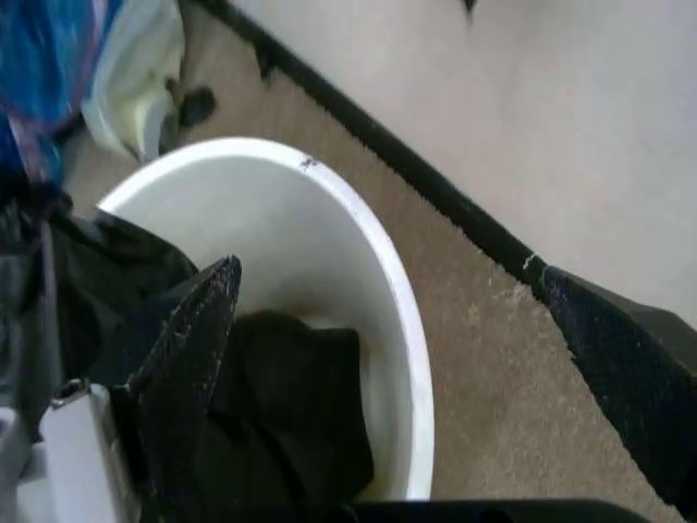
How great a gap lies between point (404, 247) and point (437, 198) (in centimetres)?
6.5

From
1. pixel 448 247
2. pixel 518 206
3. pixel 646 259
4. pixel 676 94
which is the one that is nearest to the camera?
pixel 676 94

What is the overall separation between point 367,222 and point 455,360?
0.28 m

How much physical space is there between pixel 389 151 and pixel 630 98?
0.30 m

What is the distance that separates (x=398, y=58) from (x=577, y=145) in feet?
0.59

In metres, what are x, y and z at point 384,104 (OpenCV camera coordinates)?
(0.049, -0.148, 0.435)

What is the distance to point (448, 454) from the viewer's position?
1.357 feet

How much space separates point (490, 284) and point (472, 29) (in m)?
0.25

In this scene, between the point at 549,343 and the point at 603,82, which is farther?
the point at 549,343

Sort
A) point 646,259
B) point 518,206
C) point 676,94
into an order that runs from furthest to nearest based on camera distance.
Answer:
point 518,206 > point 646,259 > point 676,94

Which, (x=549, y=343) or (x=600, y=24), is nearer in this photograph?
(x=600, y=24)

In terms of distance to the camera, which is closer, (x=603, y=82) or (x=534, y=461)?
(x=603, y=82)

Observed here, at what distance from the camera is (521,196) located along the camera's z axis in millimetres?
353

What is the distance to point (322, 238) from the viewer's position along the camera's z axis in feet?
0.86

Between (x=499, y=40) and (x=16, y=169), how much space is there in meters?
0.69

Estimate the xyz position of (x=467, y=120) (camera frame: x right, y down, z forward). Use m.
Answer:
(0.119, -0.105, 0.342)

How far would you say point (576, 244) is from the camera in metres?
0.33

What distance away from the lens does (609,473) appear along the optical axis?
0.38 meters

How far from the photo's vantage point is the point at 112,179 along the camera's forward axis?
1.916 feet

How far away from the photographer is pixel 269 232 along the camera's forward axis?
28.3 cm

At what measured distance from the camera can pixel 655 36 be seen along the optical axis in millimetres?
190

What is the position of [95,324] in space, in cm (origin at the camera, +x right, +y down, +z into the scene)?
(-14.5, 2.6, 20.3)

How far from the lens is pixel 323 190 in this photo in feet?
0.72
